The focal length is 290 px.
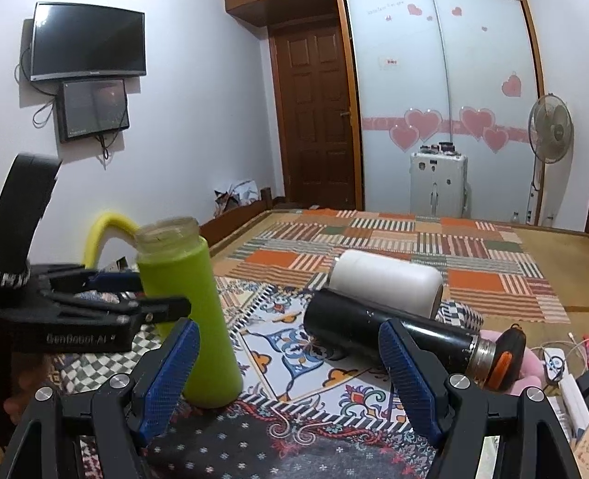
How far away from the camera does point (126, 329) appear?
11.8cm

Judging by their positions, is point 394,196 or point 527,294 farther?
point 394,196

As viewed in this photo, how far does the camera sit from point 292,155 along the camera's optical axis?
9.636 ft

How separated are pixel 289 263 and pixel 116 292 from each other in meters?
0.77

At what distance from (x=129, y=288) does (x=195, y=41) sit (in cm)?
218.4

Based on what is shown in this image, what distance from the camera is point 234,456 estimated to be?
0.19 metres

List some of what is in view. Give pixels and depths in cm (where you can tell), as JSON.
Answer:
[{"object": "smaller screen", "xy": [92, 108], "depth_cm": 100.4}, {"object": "black TV", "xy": [87, 41]}, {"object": "fan", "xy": [548, 129]}, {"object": "striped patchwork mat", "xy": [389, 249]}, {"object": "walls", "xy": [184, 83], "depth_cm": 166.3}, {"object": "brown door", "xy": [317, 115], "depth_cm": 267.8}]

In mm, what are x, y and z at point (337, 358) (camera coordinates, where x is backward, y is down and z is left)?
(-302, 133, -50)

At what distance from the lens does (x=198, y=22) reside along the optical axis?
1.65 metres

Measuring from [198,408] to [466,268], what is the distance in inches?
34.29

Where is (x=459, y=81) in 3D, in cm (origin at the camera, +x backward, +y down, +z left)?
(-159.7, -115.5, -119.3)

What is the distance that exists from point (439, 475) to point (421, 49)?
2318 millimetres

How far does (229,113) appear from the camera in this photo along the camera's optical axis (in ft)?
7.25

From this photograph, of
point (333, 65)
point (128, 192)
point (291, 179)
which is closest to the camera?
point (128, 192)

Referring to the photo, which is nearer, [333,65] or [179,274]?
[179,274]

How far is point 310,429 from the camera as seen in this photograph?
214mm

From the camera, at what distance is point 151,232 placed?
0.662 ft

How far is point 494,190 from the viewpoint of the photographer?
1.77 meters
